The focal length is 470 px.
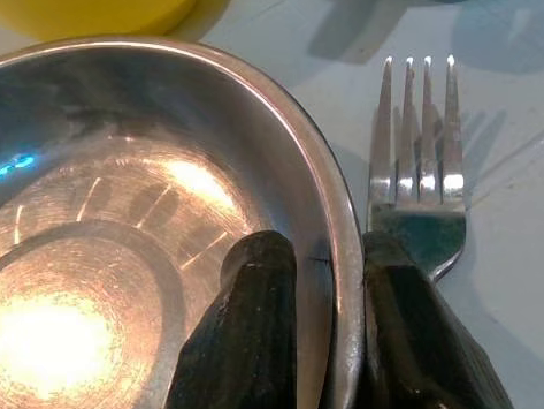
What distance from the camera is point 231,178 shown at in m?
0.136

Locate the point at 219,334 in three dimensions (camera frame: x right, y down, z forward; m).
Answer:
(-0.008, 0.019, 0.067)

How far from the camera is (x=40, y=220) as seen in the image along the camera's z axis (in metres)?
0.148

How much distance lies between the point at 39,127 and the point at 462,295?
0.433 feet

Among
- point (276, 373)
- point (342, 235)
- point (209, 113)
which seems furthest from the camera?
point (209, 113)

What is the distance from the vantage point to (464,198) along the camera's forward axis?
0.373ft

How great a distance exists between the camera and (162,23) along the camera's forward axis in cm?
16.4

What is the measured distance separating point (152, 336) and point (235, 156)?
5.3 centimetres

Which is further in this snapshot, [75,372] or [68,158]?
[68,158]

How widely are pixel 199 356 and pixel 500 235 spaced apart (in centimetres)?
8.3

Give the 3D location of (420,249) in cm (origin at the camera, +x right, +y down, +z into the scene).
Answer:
(3.4, 1.0, 10.6)

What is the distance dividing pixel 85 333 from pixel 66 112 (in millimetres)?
68

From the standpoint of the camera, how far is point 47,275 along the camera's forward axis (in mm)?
136

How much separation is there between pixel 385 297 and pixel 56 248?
108 millimetres

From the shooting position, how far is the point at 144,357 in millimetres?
117

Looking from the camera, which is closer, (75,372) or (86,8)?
(75,372)

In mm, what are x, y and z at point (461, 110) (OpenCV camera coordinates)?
(55, -27, 135)

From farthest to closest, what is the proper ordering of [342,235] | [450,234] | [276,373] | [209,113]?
[209,113], [450,234], [342,235], [276,373]

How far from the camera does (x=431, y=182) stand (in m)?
0.115

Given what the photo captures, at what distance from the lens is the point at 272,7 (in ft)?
0.586

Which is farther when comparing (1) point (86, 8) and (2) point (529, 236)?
(1) point (86, 8)

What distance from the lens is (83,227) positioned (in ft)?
0.473

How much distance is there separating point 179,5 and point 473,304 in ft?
0.447
